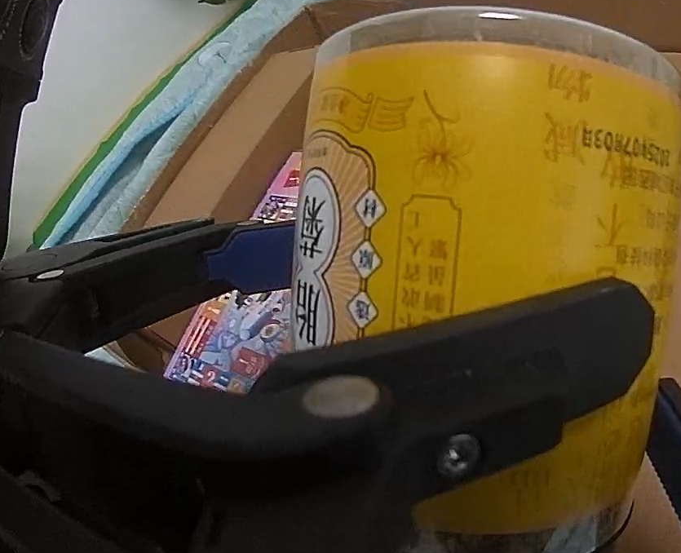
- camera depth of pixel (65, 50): 0.77 m
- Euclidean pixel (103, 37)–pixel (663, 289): 1.02 m
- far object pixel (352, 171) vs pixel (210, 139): Pixel (210, 139)
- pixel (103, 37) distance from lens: 0.82 m
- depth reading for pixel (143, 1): 0.85 m
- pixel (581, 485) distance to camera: 0.08 m
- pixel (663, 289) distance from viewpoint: 0.09 m
